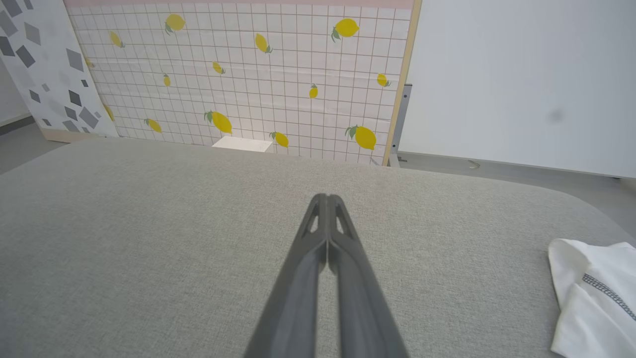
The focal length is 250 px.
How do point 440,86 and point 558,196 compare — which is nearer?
point 558,196

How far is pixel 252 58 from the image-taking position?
0.852m

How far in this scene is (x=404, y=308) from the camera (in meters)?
0.222

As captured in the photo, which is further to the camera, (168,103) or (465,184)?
(168,103)

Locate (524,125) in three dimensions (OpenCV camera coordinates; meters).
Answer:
(0.832, -0.217, 0.970)

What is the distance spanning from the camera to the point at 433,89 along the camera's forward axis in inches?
38.15

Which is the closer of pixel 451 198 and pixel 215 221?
pixel 215 221

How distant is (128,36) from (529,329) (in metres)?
1.310

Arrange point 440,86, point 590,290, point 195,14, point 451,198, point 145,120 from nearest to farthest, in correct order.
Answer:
point 590,290, point 451,198, point 195,14, point 440,86, point 145,120

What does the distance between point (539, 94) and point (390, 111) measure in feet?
1.939

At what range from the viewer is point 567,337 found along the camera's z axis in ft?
0.645

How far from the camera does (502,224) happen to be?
32.3 cm

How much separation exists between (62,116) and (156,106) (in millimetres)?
623

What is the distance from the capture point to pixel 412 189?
383mm

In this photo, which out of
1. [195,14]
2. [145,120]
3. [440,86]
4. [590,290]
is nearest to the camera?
[590,290]

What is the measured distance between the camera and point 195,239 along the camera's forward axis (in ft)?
0.919

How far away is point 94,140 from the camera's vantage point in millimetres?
528

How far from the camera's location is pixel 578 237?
0.312m

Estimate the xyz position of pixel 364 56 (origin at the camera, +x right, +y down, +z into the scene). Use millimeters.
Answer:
(149, -393, 786)

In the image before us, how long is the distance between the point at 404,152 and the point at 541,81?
553mm

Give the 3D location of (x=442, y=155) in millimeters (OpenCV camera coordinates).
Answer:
(560, -105, 1107)

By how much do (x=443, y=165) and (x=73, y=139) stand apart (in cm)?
190.4

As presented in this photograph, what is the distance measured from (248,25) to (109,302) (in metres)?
0.847
